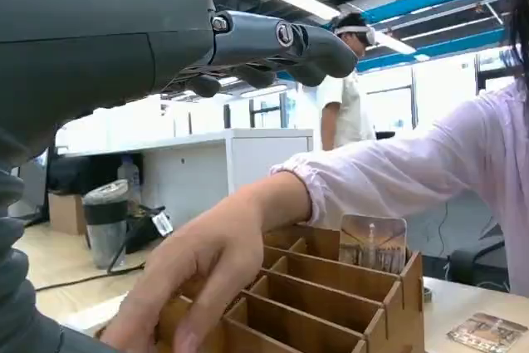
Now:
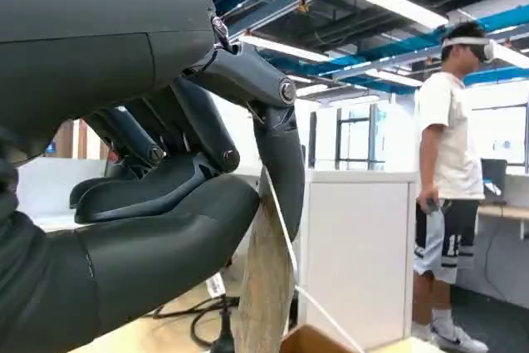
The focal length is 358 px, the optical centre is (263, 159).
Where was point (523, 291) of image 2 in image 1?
[416, 240]
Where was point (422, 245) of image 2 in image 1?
hidden
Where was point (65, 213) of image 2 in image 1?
out of view
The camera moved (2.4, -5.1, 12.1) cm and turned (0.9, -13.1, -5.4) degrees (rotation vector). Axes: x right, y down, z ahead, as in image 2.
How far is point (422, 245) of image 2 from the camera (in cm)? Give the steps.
Same point in image 1: hidden, so can't triangulate
Depth by eye ≈ 176.2 cm
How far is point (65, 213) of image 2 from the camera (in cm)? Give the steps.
Same point in image 1: out of view, so can't triangulate
Depth by eye ≈ 145.2 cm
